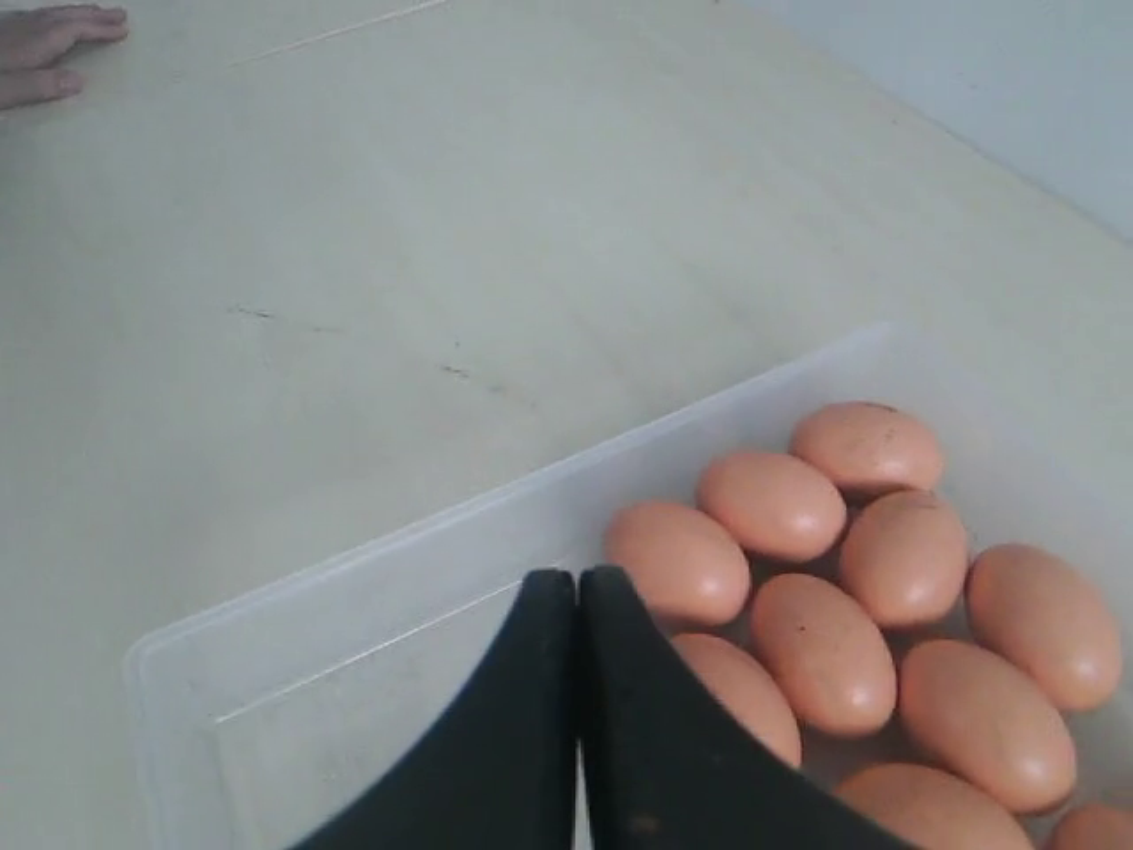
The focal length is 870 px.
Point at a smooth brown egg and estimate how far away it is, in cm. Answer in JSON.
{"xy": [785, 512], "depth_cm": 32.5}
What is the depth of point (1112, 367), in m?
0.436
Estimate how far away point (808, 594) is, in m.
0.307
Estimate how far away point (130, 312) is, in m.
0.472
